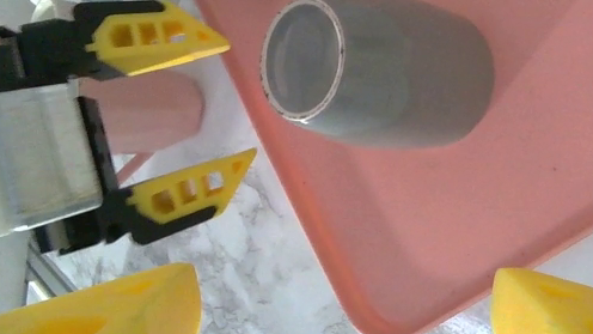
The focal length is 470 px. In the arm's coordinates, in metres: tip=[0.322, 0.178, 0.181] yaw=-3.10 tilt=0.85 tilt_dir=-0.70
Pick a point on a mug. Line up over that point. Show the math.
Mug: at (367, 67)
Spot straight below the gripper: (576, 212)
Error right in the image ≈ -0.050 m
Error up in the image ≈ 0.060 m
Image right, in the arm's axes = (cos(yaw), sin(yaw)) = (cos(-3.10), sin(-3.10)) = (-0.999, -0.042)
Image up, in the arm's axes = (-sin(yaw), cos(yaw)) = (0.042, -0.999)
Move = error right × image right + error up × image up = -0.050 × (-0.999, -0.042) + 0.060 × (0.042, -0.999) = (0.052, -0.058) m
Goal = tip + move = (0.322, 0.178) + (0.052, -0.058) = (0.374, 0.120) m
Length of the move = √(0.052² + (-0.058)²) = 0.078 m
Lined up before the move (within 0.02 m)? 0.078 ≥ 0.02, so no
